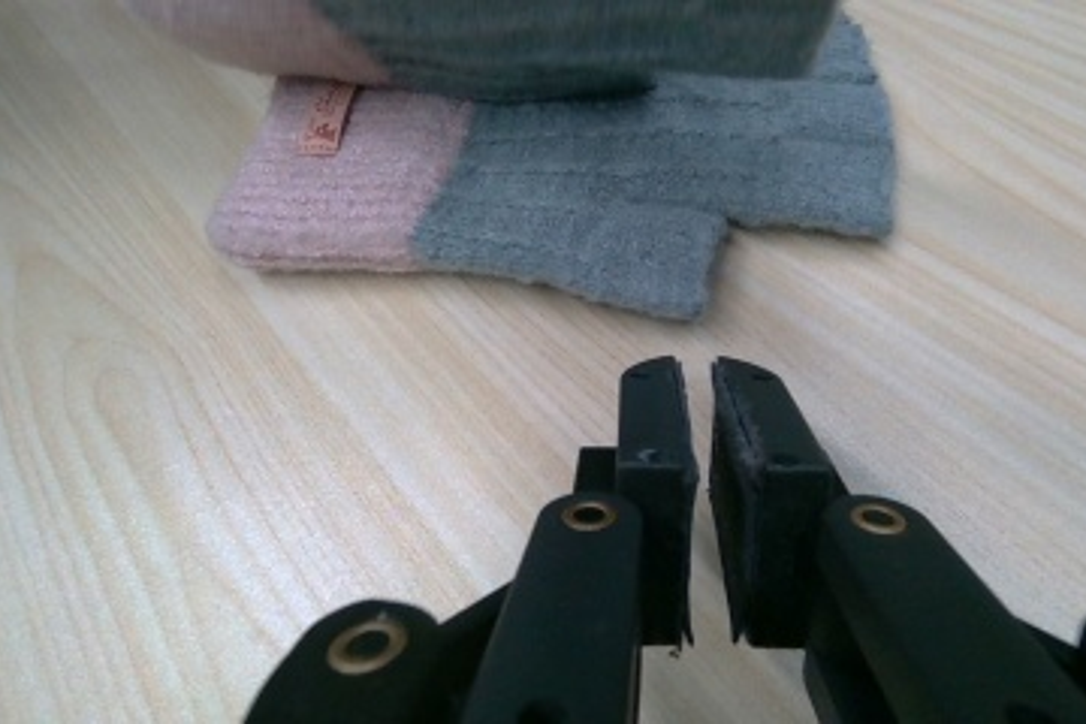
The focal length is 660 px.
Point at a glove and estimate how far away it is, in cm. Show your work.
Pixel: (571, 194)
Opposite edges: (209, 227), (890, 157)
Span in pixels = sqrt((890 - 209)^2 + (227 - 157)^2) = 685 px
Actual span: about 16.2 cm
Distance = focal length * actual span / span in pixels = 660 * 16.2 / 685 = 15.6 cm
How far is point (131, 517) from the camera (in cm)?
13.4
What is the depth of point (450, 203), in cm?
15.0
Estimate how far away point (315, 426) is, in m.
0.14
